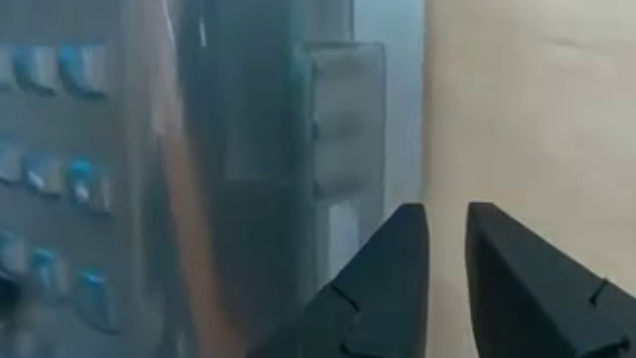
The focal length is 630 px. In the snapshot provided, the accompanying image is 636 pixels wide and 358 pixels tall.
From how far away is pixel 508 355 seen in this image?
3.24 inches

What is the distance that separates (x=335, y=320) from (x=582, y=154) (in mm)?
62

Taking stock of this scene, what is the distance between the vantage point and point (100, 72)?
0.128 meters

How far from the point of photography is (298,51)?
0.114 metres

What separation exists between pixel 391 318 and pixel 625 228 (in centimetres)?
5.9

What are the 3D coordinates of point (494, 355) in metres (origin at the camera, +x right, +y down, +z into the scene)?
(0.025, 0.025, 0.088)

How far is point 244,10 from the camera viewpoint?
11.6 centimetres

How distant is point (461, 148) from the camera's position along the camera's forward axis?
125 mm

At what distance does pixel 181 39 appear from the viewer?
0.121 metres

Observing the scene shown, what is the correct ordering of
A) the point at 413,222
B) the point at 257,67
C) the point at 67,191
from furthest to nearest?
the point at 67,191
the point at 257,67
the point at 413,222

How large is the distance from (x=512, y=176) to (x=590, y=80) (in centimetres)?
2.3

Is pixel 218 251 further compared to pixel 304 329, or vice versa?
pixel 218 251

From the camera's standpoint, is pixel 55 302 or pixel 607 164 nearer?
pixel 607 164

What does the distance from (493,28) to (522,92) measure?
0.014 metres

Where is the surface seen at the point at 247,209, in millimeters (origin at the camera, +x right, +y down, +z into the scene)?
(-13, 5, 122)

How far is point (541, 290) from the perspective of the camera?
0.234 ft

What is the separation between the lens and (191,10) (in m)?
0.119

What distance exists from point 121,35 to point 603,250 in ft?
0.320

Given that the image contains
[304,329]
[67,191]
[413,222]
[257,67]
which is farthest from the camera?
[67,191]

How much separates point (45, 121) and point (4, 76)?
1.6cm

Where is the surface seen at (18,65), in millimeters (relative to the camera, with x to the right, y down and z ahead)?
(-63, -25, 142)

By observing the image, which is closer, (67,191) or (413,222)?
(413,222)

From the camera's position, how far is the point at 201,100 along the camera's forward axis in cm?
12.3
